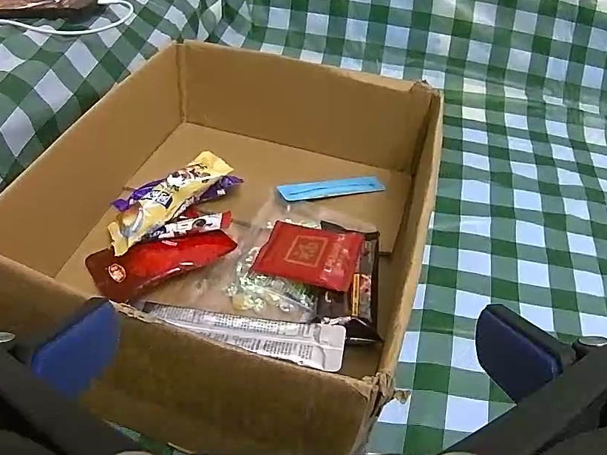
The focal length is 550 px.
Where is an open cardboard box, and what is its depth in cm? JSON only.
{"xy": [199, 382], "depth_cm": 28.2}
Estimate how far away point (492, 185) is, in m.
0.592
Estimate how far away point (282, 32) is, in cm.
80.4
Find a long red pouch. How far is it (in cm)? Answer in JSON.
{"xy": [163, 260], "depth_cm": 41.2}
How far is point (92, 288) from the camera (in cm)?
40.1
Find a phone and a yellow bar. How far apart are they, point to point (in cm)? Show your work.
Phone: pixel (34, 4), depth ≈ 52.1 cm
Yellow bar: pixel (170, 197), depth ≈ 44.4 cm
Difference in the image plane ≈ 26.7 cm
Depth difference = 52.1 − 44.4 = 7.7 cm
Total distance = √(difference in the image plane² + depth difference²) = √(26.7² + 7.7²) = 27.8 cm
